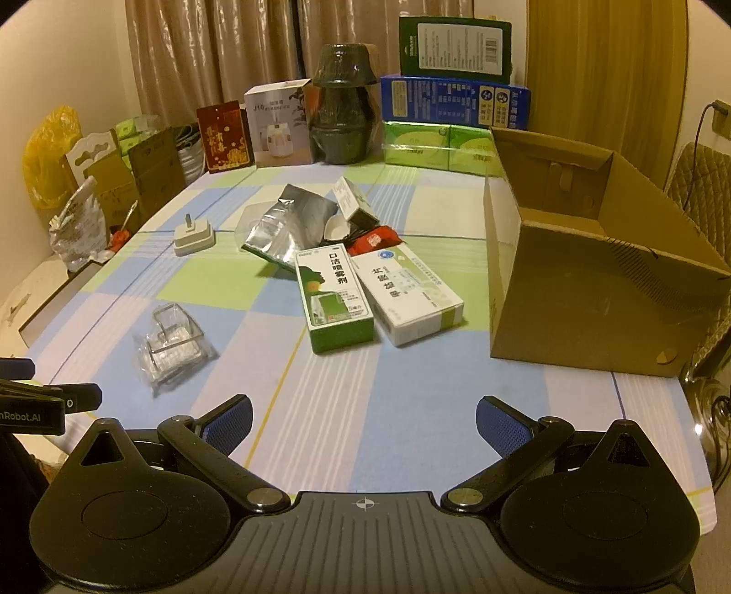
Going straight from the blue carton at (430, 99) to the cardboard box at (605, 277) covers 485 mm.
Checking the blue carton against the green medicine box at (338, 314), the one with less depth is the green medicine box.
The green medicine box at (338, 314) is roughly 53 mm across.
As far as I can tell, the cardboard box at (605, 277) is 194 mm from the camera.
